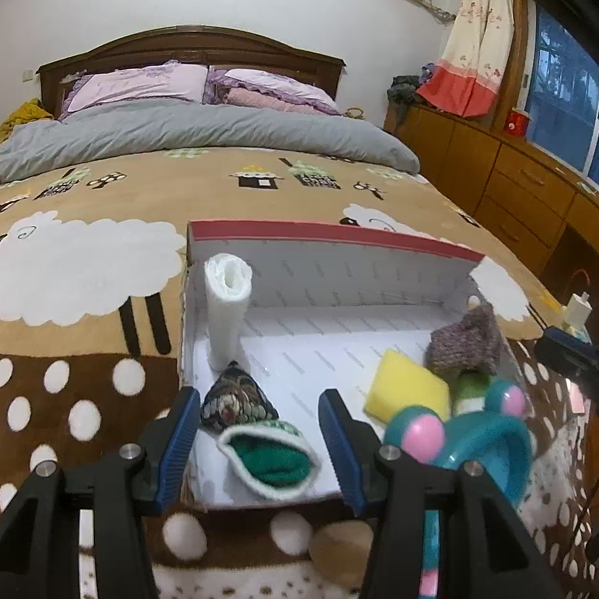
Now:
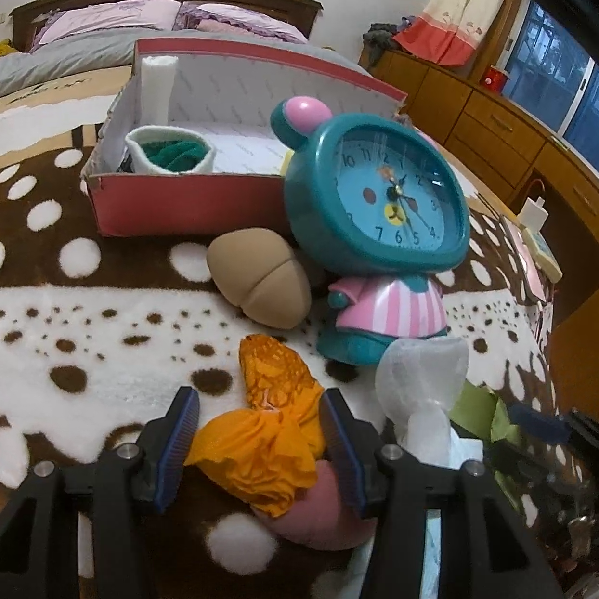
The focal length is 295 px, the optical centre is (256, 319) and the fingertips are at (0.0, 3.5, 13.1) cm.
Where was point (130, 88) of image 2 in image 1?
[191, 286]
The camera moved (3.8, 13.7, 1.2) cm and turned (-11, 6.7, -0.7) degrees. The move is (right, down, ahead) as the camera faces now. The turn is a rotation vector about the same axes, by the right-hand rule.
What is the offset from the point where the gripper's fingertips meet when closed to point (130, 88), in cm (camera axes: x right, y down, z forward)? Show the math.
Same point in image 1: (191, 286)
Lens distortion: too large to triangulate
Estimated depth: about 17.6 cm
Right of the camera: about -10.7 cm
Down from the camera: about -19.7 cm
Offset = (right, down, depth) - fingertips = (-10.7, -19.7, 17.6) - (0.0, 3.5, 13.1) = (-10.7, -23.2, 4.5) cm
Is that point where the fingertips would close? no
